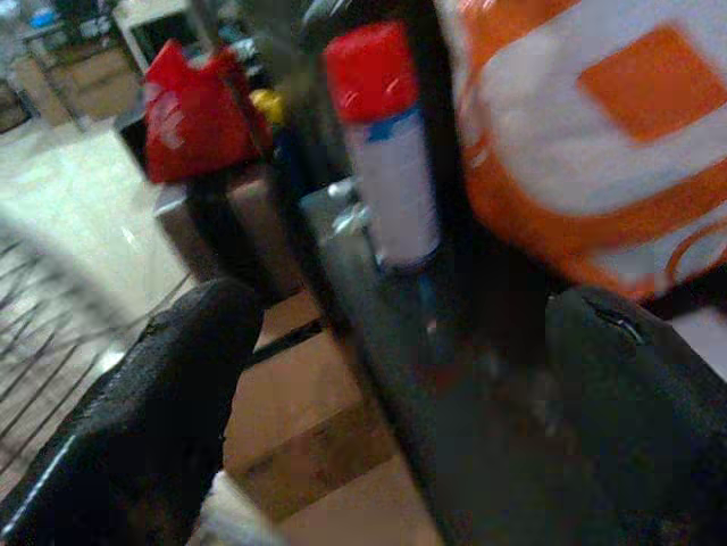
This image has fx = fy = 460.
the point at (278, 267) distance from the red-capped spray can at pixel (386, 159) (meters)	0.61
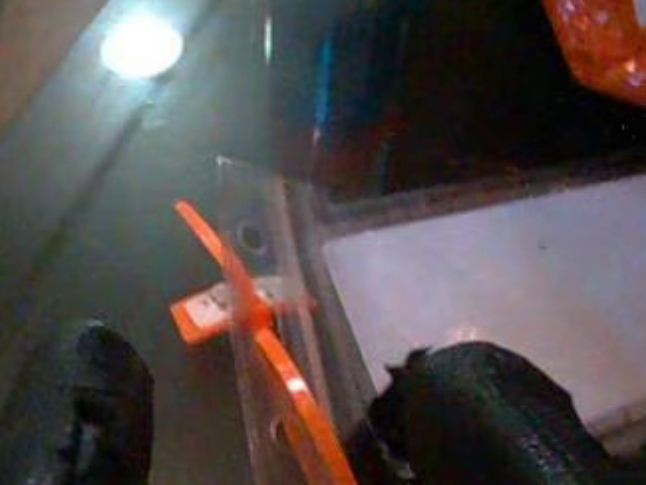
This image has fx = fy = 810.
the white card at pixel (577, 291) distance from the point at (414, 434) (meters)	0.08
